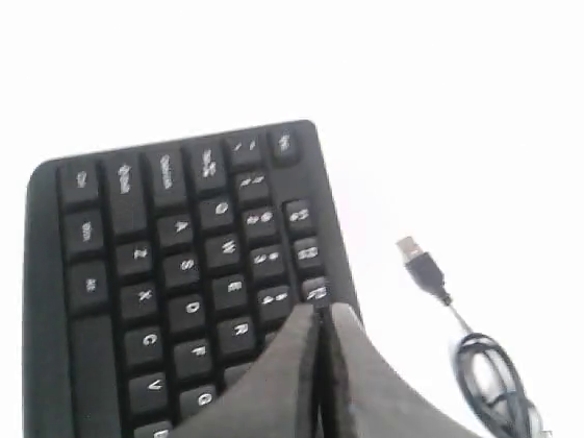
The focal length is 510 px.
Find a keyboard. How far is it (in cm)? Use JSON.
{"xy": [175, 251], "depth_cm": 23.3}
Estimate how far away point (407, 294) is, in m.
0.26
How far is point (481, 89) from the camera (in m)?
0.31
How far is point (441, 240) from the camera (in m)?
0.28
